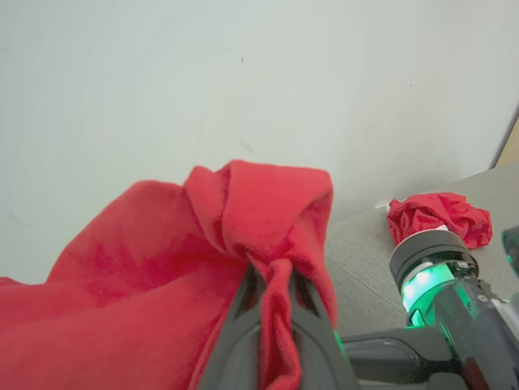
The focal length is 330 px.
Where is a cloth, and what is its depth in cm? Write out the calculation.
Location: (431, 210)
Opposite edges: (387, 216), (490, 222)
Apparent span = √((490 - 387)² + (222 - 216)²) = 103 px
True span ≈ 16.7 cm
Distance = focal length × true span / apparent span = 330 × 16.7 / 103 = 53.5 cm
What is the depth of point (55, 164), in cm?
51.7
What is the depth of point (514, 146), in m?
1.325
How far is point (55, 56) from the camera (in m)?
0.450
